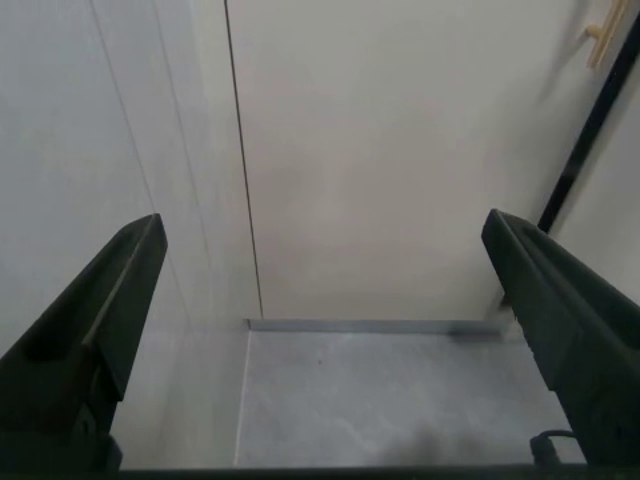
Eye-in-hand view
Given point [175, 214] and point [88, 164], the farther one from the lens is point [175, 214].
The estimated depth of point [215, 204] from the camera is 48.1 cm.
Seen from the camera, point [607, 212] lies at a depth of 59.2 cm.
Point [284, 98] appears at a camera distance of 45.0 cm.
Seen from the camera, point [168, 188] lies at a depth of 32.3 cm.
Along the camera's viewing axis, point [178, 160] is 34.4 cm out.
